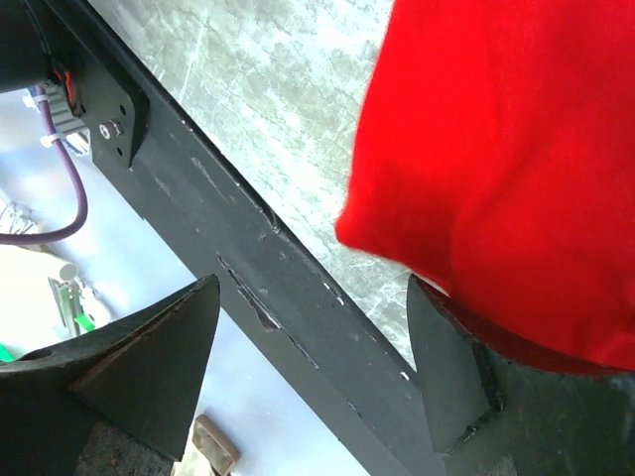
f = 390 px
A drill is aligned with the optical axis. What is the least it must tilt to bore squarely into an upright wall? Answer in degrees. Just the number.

39

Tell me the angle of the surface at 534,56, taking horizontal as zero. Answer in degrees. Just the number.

4

